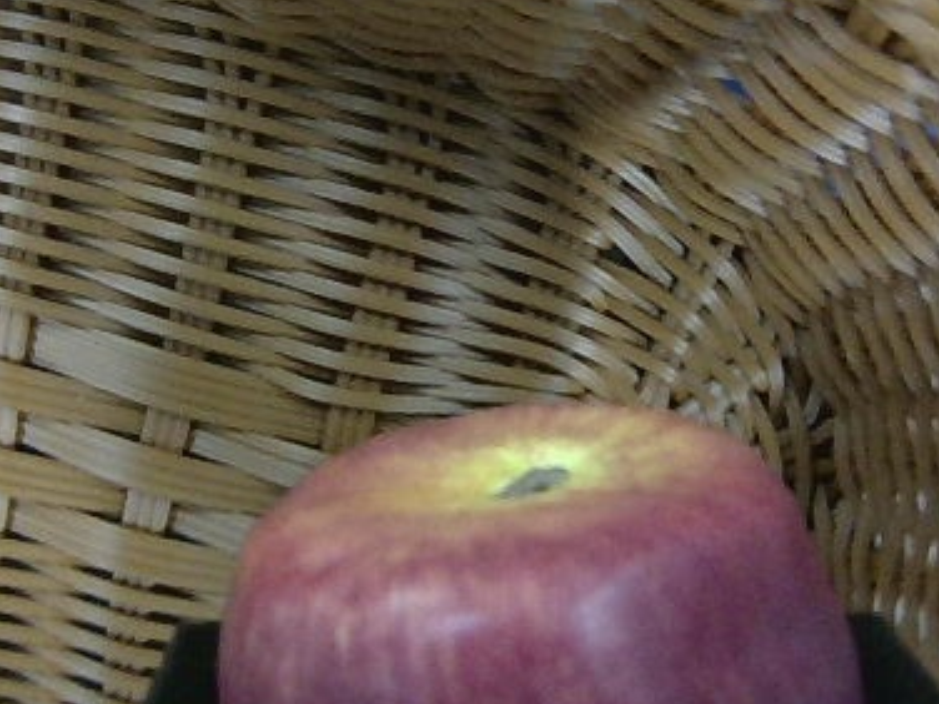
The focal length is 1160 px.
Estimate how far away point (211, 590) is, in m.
0.219
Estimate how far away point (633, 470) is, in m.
0.135
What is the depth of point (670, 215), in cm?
20.9
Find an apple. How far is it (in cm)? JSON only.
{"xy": [520, 622], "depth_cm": 11.5}
